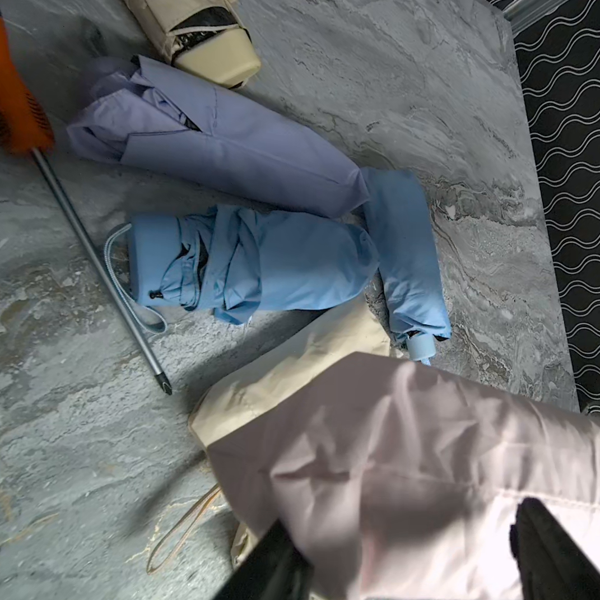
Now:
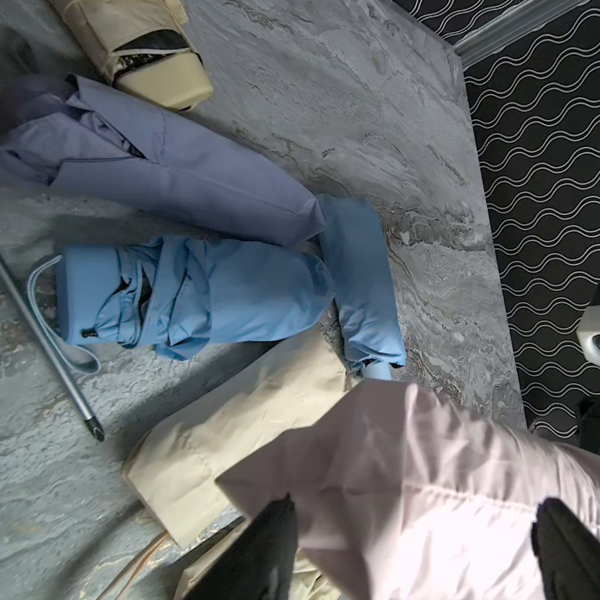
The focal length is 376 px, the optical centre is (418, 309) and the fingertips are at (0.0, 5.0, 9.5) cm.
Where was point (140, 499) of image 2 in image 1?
[203, 449]
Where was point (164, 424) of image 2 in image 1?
[222, 382]
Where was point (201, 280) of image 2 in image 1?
[252, 248]
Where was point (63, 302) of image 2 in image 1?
[133, 266]
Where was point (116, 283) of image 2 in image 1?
[178, 249]
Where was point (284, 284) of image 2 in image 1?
[330, 253]
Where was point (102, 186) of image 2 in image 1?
[163, 158]
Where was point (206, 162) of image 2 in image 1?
[255, 134]
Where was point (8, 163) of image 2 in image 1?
[85, 140]
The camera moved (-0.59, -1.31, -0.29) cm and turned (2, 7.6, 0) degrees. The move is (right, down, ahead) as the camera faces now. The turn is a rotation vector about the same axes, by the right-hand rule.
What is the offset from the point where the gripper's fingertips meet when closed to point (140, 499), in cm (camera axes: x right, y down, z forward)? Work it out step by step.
In image 1: (203, 449)
Lens distortion: small, but non-square pixels can throw off triangulation
Estimated depth ≈ 22.1 cm
Right of the camera ≈ -16.4 cm
Down from the camera ≈ 10.5 cm
From the fingertips = (right, down, depth) − fingertips = (-16.4, 10.5, 22.1) − (0.0, 5.0, 9.5) = (-16.4, 5.5, 12.6) cm
Would the fingertips close on that exact spot? no
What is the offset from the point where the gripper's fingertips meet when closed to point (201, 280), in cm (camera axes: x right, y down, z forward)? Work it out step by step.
In image 1: (252, 248)
Lens distortion: small, but non-square pixels can throw off triangulation
Estimated depth ≈ 23.1 cm
Right of the camera ≈ -13.3 cm
Down from the camera ≈ -1.6 cm
From the fingertips = (right, down, depth) − fingertips = (-13.3, -1.6, 23.1) − (0.0, 5.0, 9.5) = (-13.3, -6.6, 13.6) cm
Would the fingertips close on that exact spot? no
